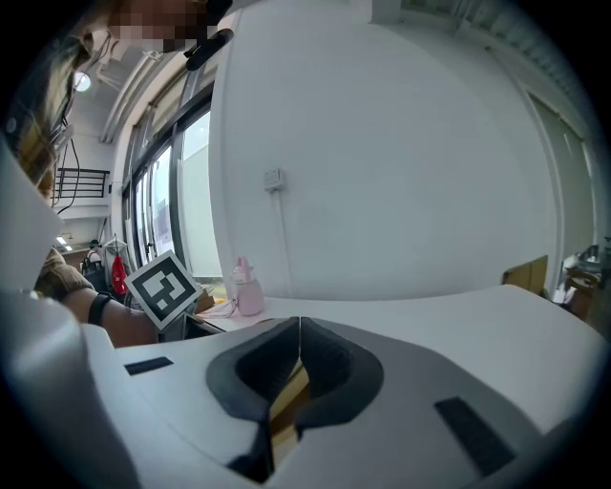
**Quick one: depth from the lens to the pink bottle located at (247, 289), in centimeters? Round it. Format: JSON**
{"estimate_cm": 45}

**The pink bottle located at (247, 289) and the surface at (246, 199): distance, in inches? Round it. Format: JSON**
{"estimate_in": 16}

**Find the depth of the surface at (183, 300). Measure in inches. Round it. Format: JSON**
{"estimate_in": 5}

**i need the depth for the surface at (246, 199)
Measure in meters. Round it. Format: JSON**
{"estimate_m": 0.63}

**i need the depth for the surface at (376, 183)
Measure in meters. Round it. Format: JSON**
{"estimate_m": 0.48}

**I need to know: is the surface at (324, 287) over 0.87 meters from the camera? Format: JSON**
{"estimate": false}

